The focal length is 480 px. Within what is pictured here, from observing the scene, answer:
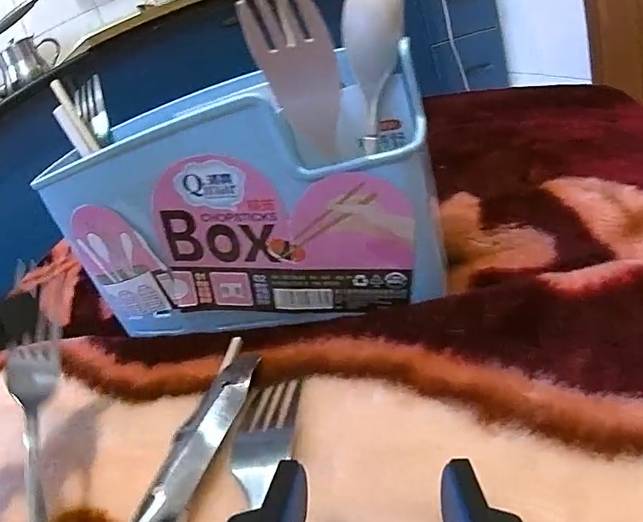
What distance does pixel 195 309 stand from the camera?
8.95 inches

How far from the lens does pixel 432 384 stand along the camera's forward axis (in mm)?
163

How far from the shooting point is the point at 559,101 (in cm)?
37.3

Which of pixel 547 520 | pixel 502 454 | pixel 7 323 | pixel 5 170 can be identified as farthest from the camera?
pixel 5 170

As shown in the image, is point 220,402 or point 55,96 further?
point 55,96

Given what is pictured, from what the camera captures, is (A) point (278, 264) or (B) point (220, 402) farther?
(A) point (278, 264)

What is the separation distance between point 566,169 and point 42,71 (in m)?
1.131

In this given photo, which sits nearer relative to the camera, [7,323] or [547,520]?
[547,520]

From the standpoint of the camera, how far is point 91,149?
0.250 meters

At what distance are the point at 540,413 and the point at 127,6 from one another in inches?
53.63

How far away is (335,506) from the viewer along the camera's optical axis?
134 mm

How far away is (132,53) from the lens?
0.705 meters

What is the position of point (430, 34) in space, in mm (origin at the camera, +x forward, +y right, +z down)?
(1139, 266, -611)

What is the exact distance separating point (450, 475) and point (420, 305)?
0.107 meters

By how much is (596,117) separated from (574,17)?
1143mm

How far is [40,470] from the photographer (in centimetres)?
19.0

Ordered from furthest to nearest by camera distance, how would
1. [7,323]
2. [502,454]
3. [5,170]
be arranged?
[5,170]
[7,323]
[502,454]

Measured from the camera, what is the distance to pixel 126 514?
155 mm

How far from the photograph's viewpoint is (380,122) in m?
0.218

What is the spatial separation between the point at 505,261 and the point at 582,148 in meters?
0.128

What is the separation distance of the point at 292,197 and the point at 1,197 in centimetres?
66.4

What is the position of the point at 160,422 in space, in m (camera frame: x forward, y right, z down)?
(0.190, -0.071, 0.067)

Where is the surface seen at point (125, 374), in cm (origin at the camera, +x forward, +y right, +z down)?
(22.9, -10.3, 5.5)
